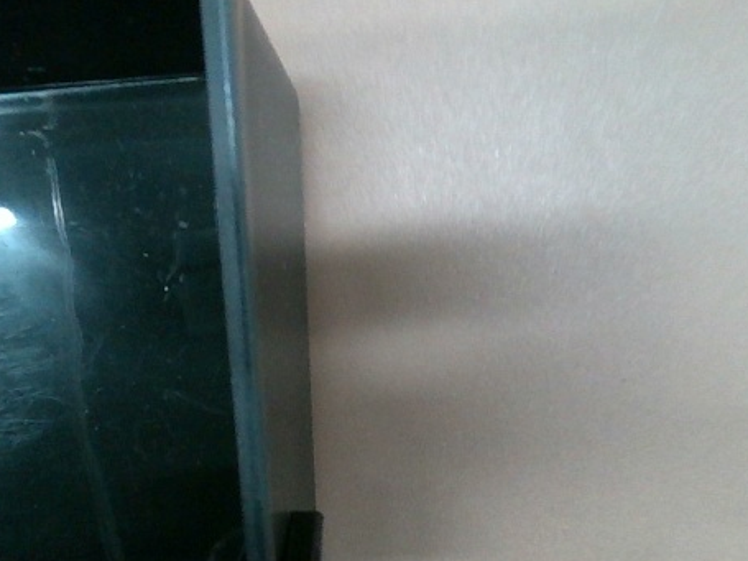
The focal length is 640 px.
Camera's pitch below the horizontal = 83 deg
